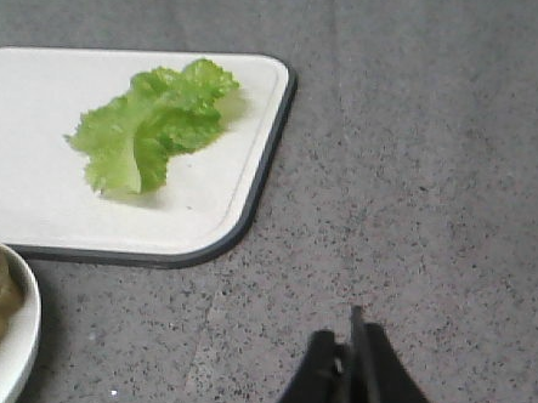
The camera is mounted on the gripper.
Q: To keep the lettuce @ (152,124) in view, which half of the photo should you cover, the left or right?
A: Right
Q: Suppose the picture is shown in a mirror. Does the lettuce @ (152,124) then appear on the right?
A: Yes
